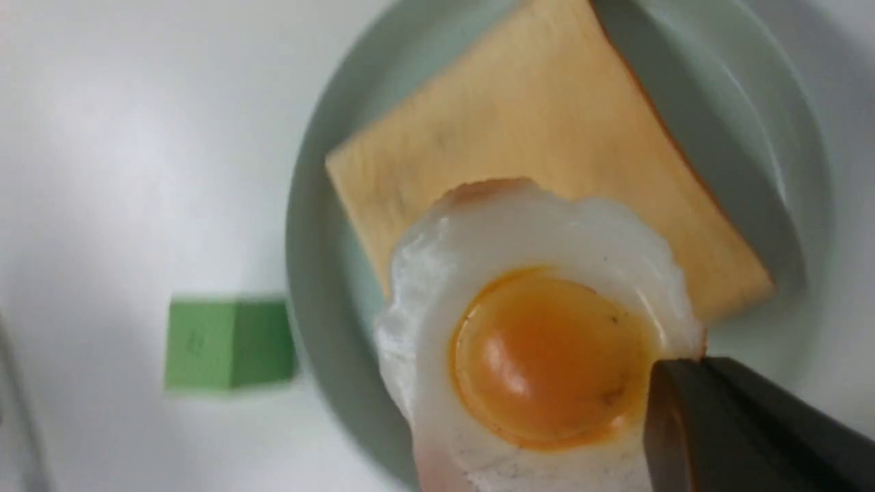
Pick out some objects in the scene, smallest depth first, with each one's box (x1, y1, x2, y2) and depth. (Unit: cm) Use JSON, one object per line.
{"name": "light green plate", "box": [287, 0, 832, 487], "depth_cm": 20.0}
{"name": "green block", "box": [165, 299, 295, 390], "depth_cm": 23.9}

